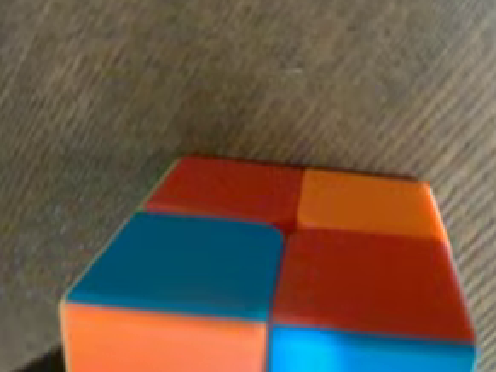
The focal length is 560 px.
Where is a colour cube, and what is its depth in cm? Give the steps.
Position in the image: (270, 338)
Endpoints: (62, 319), (467, 319)
Apparent span = 467 − 62 = 405 px
Physical span ≈ 4.8 cm
Depth = focal length × physical span ÷ apparent span = 560 × 4.8 ÷ 405 = 6.6 cm
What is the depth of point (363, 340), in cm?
6.3
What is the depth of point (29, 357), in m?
0.132
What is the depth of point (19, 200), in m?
0.116
